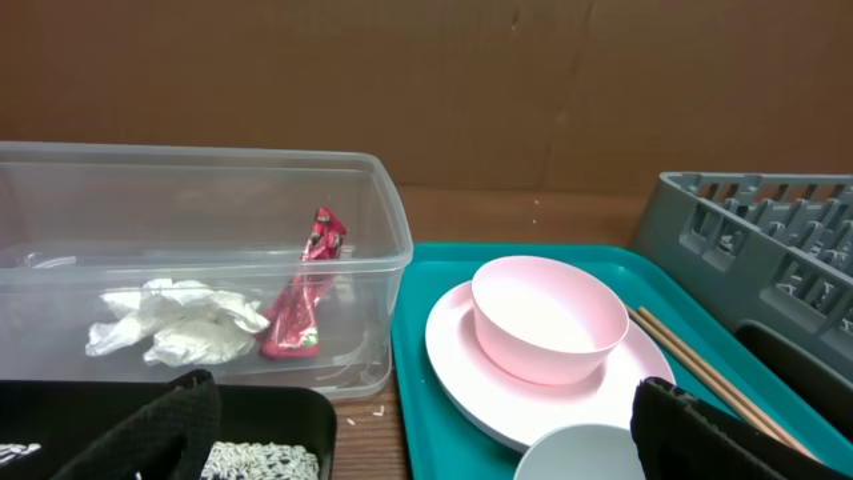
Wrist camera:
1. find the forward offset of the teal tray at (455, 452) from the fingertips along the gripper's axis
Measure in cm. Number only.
11.2
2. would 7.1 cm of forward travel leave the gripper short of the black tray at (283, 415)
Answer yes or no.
yes
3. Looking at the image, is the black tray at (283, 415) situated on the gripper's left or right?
left
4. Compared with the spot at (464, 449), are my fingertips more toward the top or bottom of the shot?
top
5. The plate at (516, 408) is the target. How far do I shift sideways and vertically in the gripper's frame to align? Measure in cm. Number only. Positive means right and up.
(6.1, -15.9)
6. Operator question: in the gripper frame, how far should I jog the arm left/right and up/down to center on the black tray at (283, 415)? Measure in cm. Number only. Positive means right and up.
(-8.2, -12.6)
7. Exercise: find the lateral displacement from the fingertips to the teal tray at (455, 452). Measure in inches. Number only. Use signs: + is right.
0.7
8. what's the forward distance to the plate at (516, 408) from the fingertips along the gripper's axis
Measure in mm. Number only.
143
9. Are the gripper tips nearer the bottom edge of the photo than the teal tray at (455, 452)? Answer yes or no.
no
